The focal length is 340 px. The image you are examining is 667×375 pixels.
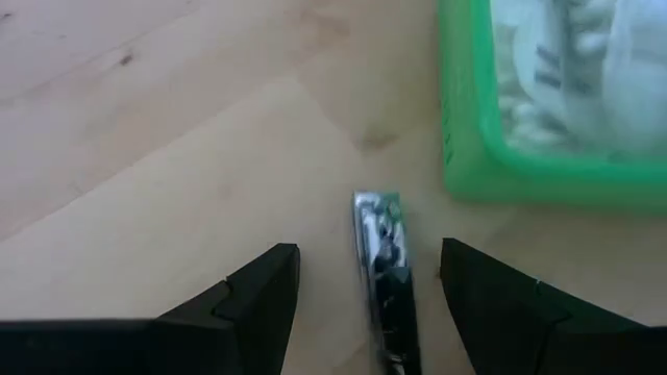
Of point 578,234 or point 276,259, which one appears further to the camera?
point 578,234

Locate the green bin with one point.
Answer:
[471, 179]

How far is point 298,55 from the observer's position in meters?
0.12

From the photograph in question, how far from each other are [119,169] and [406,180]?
0.10 metres

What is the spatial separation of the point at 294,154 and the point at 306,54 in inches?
1.53

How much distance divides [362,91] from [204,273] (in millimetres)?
81

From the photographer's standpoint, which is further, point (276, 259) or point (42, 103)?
point (42, 103)

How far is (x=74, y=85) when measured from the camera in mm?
115

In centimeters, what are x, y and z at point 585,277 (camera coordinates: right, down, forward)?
(8.2, 2.9, 11.0)

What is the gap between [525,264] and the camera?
110 millimetres

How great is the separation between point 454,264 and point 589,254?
0.06m

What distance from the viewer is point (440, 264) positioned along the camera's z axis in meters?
0.11

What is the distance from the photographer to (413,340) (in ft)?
0.32

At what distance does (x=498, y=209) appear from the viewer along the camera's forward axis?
0.11 meters

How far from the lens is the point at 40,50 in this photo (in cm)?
11.7

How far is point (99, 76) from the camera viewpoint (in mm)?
117

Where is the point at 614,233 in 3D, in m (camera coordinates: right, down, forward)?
(0.095, 0.015, 0.115)
